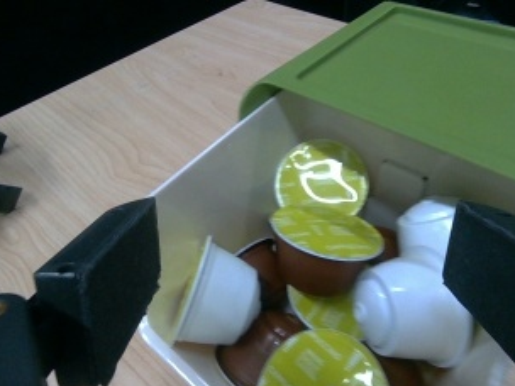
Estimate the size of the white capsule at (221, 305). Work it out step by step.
Real span ≈ 4.0 cm
Edges: (208, 343), (238, 259)
Span in the image = √((238 - 208)² + (343 - 259)²) = 89 px
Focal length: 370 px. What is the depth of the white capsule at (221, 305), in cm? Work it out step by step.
Depth = focal length × real span / span in the image = 370 × 4.0 / 89 = 16.6 cm
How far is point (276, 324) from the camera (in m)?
0.175
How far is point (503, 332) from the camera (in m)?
0.075
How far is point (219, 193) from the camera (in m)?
0.189
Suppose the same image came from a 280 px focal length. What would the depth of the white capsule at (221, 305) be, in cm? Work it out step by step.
Depth = focal length × real span / span in the image = 280 × 4.0 / 89 = 12.6 cm
